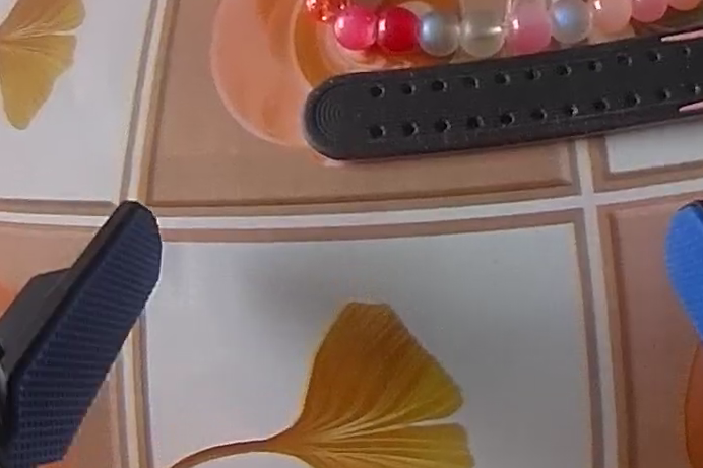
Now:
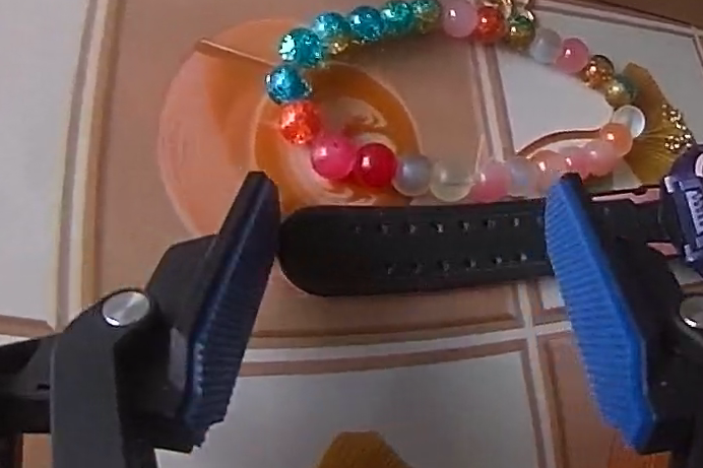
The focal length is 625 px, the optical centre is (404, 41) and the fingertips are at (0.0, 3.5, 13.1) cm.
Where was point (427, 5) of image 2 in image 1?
out of view
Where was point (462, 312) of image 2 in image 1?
[503, 175]
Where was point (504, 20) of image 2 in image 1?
out of view
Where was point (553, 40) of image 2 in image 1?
out of view
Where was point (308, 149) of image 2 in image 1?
[331, 25]
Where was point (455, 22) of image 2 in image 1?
out of view
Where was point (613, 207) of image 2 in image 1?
[697, 46]
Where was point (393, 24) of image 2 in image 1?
out of view
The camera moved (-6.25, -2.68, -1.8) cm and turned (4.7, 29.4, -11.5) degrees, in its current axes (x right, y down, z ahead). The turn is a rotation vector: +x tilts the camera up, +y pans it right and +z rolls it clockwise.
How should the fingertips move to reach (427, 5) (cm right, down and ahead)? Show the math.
Match in image 1: out of view, so can't triangulate
Depth by eye ≈ 16.3 cm
Right of the camera = (x - centre x) * depth / focal length = (427 - 404) * 16.3 / 625 = 0.6 cm
Down from the camera = (y - centre y) * depth / focal length = (5 - 41) * 16.3 / 625 = -0.9 cm
From the fingertips = (right, down, depth) - fingertips = (0.6, -0.9, 16.3) - (0.0, 3.5, 13.1) = (0.6, -4.4, 3.2) cm
Would closing now pinch that exact spot? no
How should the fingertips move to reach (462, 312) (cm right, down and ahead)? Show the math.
Match in image 1: (503, 175)
Lens distortion: large, but it has little effect on this depth
With the camera's turn undone = (503, 175) rotated by (-4.7, -29.4, 11.5) degrees = (134, 225)
Disparity in x = 134 - 462 = -328 px
Pixels from centre = 134 - 404 = -270 px
Depth = (focal length * move right - pixels from centre * move ahead) / disparity = (625 * (-6.25) - (-270) * (-1.8)) / (-328) = (-3906.25 - 486) / (-328) = -4392.25 / (-328) = 13.4 cm
Right of the camera ≈ 1.3 cm
Down from the camera ≈ 6.2 cm
From the fingertips = (right, down, depth) - fingertips = (1.3, 6.2, 13.4) - (0.0, 3.5, 13.1) = (1.3, 2.7, 0.3) cm
Would closing now pinch that exact spot? no
